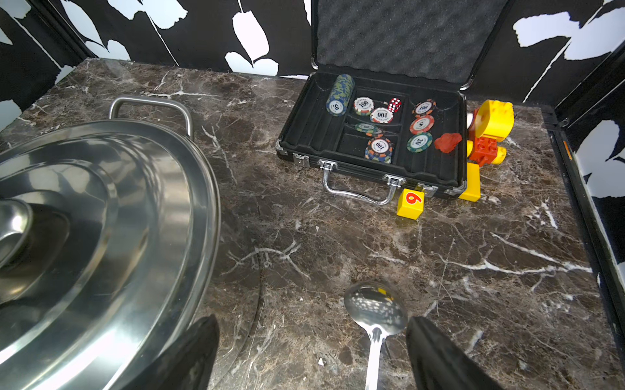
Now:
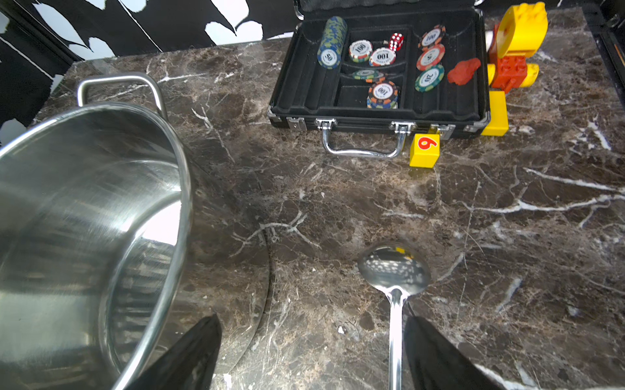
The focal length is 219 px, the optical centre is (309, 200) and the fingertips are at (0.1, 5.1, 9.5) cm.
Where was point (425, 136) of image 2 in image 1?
[413, 192]
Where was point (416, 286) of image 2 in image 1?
[394, 327]
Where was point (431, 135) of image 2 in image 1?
[418, 191]
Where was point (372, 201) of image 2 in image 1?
[361, 242]
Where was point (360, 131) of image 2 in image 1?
[356, 176]
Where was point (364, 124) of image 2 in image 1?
[361, 172]
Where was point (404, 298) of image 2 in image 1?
[383, 337]
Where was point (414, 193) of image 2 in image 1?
[398, 240]
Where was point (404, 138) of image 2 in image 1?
[394, 190]
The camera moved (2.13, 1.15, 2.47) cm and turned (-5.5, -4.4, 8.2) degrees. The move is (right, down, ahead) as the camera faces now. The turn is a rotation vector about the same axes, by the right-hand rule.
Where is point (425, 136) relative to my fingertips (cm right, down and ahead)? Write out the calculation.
Same point in image 1: (413, 192)
Lens distortion: small, but non-square pixels can throw off triangulation
Estimated depth ≈ 26.1 cm
Right of the camera ≈ 13.9 cm
Down from the camera ≈ -7.1 cm
Offset = (right, down, depth) - fingertips = (13.9, -7.1, 26.1) - (0.1, 5.1, 9.5) = (13.8, -12.2, 16.6) cm
If I closed now, would that point be between the fingertips? no
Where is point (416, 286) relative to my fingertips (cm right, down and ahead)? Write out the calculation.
Same point in image 1: (394, 327)
Lens distortion: small
With the camera's turn undone = (394, 327) rotated by (5.5, 4.4, -8.2) degrees = (425, 290)
Parallax in x = 425 - 416 = 9 px, too small to triangulate
Estimated depth ≈ 21.3 cm
Right of the camera ≈ 10.5 cm
Down from the camera ≈ 7.8 cm
Offset = (right, down, depth) - fingertips = (10.5, 7.8, 21.3) - (0.1, 5.1, 9.5) = (10.4, 2.7, 11.8) cm
If I closed now, would that point be between the fingertips? no
